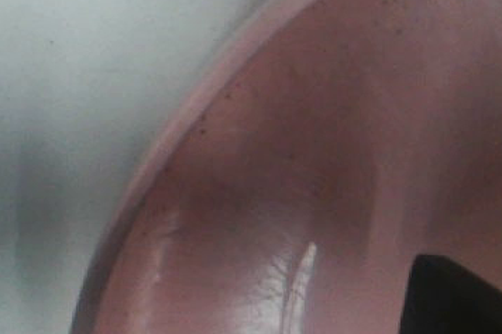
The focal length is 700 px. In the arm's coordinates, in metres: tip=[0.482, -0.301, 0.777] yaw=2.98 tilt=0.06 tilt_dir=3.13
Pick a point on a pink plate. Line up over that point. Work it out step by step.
Pink plate: pixel (408, 104)
Spot straight below the gripper: (151, 258)
Offset right in the image ~ 0.048 m
Offset up in the image ~ 0.030 m
Image right, in the arm's axes = (cos(yaw), sin(yaw)) = (cos(2.98), sin(2.98)) = (-0.987, 0.161)
Image up, in the arm's axes = (-sin(yaw), cos(yaw)) = (-0.161, -0.987)
Move = offset right * image right + offset up * image up = 0.048 * (-0.987, 0.161) + 0.030 * (-0.161, -0.987) = (-0.052, -0.022) m
Goal = tip + move = (0.482, -0.301) + (-0.052, -0.022) = (0.430, -0.323) m
Length of the move = sqrt((-0.052)**2 + (-0.022)**2) = 0.056 m
Lined up before moving (within 0.02 m)? 0.056 >= 0.02, so no
